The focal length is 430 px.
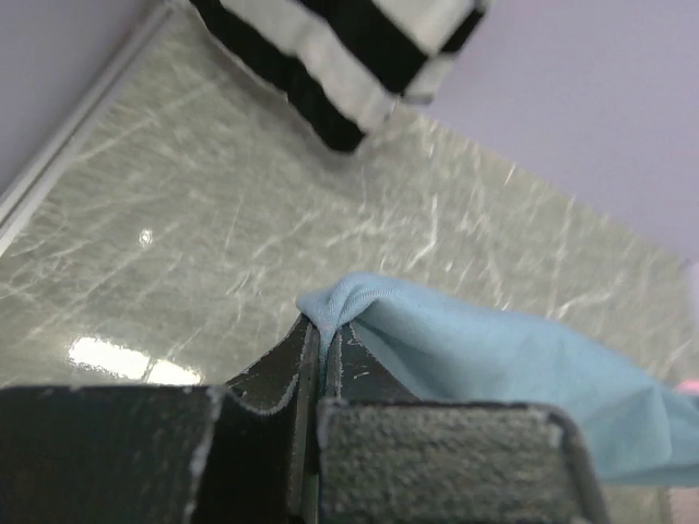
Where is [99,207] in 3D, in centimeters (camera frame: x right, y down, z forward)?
(-27.3, -6.3, 46.7)

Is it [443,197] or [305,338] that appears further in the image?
[443,197]

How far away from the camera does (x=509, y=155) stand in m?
0.81

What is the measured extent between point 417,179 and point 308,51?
280mm

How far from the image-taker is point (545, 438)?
0.03 meters

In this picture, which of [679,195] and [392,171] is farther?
[679,195]

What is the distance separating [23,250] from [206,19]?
1.143ft

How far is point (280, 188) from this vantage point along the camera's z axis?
1.888 ft

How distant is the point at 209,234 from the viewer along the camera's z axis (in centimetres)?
50.8

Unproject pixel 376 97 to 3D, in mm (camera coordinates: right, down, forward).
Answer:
(31, -184, 468)

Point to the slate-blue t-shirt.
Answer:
[492,360]

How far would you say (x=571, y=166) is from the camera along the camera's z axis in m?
0.80

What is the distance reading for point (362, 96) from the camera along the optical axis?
0.47m

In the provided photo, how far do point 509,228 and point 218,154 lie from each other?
19.27 inches

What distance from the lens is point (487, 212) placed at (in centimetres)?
73.1

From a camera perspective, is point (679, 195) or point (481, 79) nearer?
point (481, 79)

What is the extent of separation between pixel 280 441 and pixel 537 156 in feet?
2.82

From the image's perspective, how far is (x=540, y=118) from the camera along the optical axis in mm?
728
